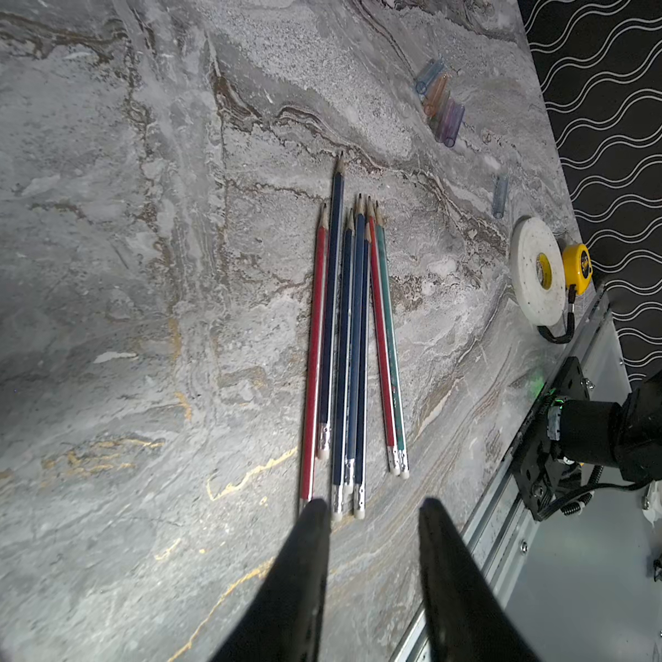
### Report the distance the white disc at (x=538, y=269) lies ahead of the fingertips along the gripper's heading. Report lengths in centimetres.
The white disc at (x=538, y=269) lies ahead of the gripper tips, along the gripper axis, by 35.8 centimetres.

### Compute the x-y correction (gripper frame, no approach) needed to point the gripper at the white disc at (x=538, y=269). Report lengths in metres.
The sideways and vertical offset from the gripper's axis to the white disc at (x=538, y=269) is 0.195 metres to the right and 0.069 metres down.

